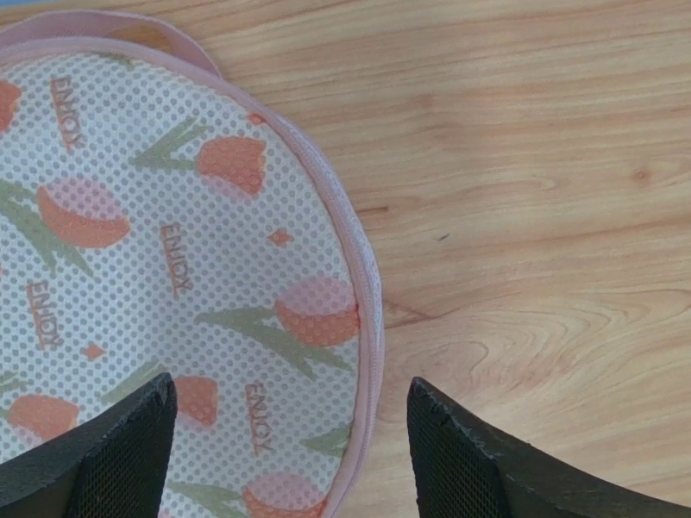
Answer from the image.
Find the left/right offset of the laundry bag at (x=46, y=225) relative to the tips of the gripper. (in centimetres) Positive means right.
-7.8
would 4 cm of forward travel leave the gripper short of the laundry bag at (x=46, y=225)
yes
